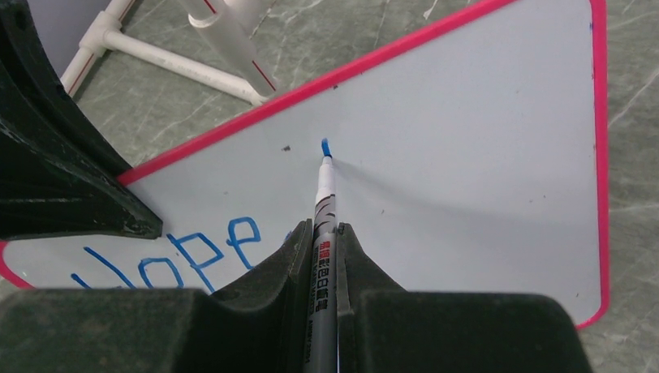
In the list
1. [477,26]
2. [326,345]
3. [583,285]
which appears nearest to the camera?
[326,345]

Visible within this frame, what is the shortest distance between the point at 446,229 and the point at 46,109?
0.221m

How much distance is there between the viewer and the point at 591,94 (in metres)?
0.179

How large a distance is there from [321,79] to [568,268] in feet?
0.729

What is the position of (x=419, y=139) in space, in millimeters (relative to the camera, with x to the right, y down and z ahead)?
(49, -25, 189)

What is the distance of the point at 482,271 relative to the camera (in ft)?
0.802

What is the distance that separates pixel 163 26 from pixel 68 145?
0.491 m

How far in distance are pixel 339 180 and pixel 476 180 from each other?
0.082m

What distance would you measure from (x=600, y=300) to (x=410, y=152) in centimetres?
21.4

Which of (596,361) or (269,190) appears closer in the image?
(269,190)

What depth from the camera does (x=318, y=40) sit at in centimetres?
47.2

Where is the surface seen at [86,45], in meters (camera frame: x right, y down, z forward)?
(-0.385, -0.223, 0.563)

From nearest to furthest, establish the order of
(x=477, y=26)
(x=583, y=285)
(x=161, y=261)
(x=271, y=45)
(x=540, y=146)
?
(x=477, y=26) < (x=540, y=146) < (x=161, y=261) < (x=583, y=285) < (x=271, y=45)

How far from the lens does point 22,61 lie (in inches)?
5.88

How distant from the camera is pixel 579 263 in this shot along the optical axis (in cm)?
24.5

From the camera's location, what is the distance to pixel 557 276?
0.250 meters

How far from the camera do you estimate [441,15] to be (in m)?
0.432

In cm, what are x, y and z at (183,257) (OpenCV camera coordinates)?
(-8.9, 4.3, 21.6)

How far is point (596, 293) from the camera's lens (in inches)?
10.37

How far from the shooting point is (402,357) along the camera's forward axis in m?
0.031

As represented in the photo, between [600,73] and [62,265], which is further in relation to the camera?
[62,265]

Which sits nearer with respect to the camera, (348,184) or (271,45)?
(348,184)

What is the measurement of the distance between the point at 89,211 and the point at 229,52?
0.659 feet
